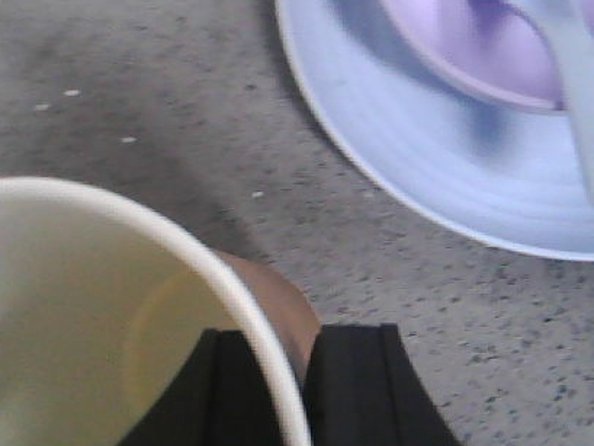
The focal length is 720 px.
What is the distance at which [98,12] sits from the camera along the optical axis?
1.026 feet

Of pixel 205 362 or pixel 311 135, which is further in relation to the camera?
pixel 311 135

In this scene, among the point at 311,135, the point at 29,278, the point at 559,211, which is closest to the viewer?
the point at 29,278

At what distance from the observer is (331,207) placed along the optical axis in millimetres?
285

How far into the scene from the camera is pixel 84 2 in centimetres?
31.5

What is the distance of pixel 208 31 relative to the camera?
0.304 meters

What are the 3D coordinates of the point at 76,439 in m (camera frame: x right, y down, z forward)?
(-0.051, 0.050, 0.170)

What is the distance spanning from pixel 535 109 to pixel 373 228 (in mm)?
83

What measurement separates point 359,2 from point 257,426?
22.9cm

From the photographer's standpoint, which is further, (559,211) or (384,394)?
(559,211)

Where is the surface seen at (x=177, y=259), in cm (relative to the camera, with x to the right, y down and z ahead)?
(-2.6, 0.8, 16.0)

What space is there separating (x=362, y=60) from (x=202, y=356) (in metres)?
0.202

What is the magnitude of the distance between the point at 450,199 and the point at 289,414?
0.186 meters

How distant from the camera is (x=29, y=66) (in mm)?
313

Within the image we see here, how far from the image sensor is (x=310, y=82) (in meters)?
0.266

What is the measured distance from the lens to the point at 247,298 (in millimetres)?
92

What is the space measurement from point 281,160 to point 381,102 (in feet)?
0.153

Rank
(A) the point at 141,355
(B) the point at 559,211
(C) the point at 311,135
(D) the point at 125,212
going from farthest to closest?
1. (C) the point at 311,135
2. (B) the point at 559,211
3. (A) the point at 141,355
4. (D) the point at 125,212

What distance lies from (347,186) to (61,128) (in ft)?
0.409

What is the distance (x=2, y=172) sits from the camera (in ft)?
1.002

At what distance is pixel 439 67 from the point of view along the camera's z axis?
22.6 centimetres

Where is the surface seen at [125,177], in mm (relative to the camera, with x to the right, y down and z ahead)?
(-71, -19, 299)

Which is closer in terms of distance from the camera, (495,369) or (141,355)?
(141,355)
